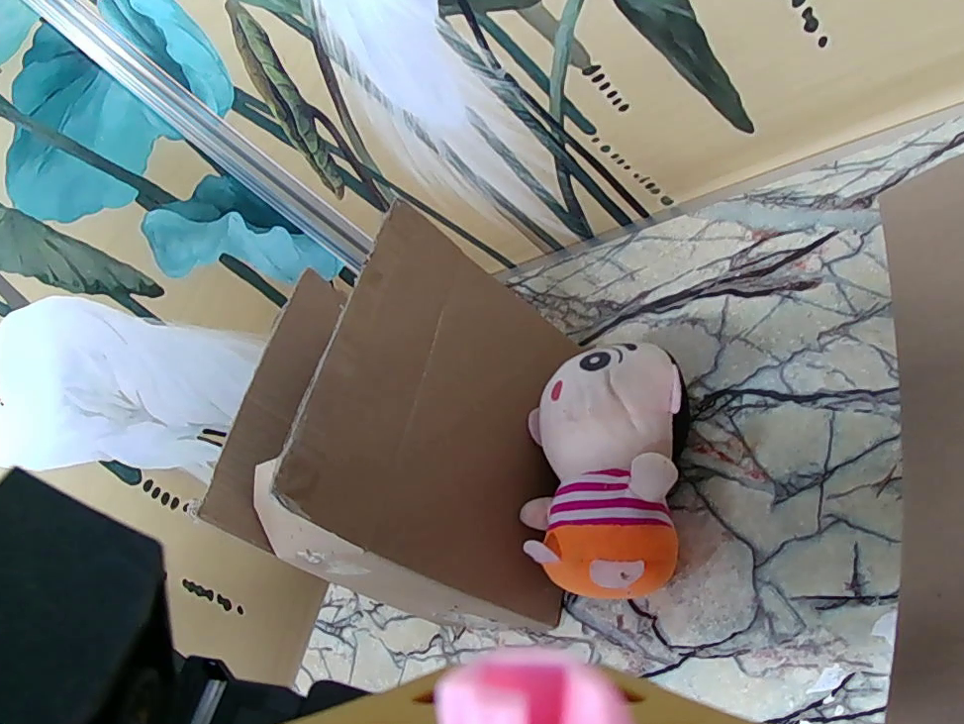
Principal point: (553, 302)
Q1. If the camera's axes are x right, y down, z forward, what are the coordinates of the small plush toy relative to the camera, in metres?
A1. 0.048, 0.073, 0.398

